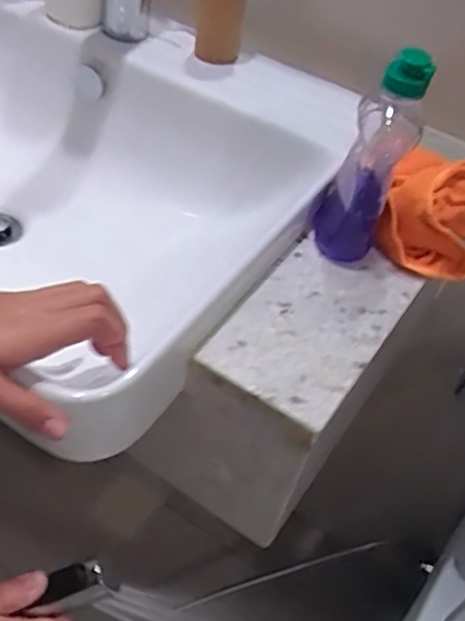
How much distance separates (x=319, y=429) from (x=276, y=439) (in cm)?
3.9

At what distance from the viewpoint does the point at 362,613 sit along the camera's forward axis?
1117 mm

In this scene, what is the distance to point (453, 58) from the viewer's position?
0.720 m

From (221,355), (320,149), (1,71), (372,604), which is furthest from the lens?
(372,604)

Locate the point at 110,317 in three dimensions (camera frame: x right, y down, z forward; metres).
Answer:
(-0.079, 0.006, 0.412)

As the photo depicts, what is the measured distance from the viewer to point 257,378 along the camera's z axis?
0.468 metres

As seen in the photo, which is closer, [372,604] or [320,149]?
[320,149]

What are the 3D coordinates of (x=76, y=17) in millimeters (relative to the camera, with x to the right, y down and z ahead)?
(-172, -315, 715)

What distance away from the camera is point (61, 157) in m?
0.729

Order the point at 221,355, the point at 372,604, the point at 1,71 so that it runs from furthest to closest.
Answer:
1. the point at 372,604
2. the point at 1,71
3. the point at 221,355

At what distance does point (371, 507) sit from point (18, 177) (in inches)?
33.33

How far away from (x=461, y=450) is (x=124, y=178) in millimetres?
629

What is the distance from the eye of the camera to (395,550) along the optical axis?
46.57 inches

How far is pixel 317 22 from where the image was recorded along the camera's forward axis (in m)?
0.779

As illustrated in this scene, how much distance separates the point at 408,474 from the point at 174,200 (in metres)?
0.664

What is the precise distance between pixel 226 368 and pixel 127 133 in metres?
0.342

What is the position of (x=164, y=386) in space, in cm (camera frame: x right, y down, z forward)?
(-5.2, 5.7, 47.1)

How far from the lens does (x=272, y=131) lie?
0.649 m

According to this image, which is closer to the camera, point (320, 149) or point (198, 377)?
point (198, 377)

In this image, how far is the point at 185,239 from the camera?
2.135 ft

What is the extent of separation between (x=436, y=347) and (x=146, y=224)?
1.452ft

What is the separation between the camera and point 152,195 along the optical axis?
2.235 ft
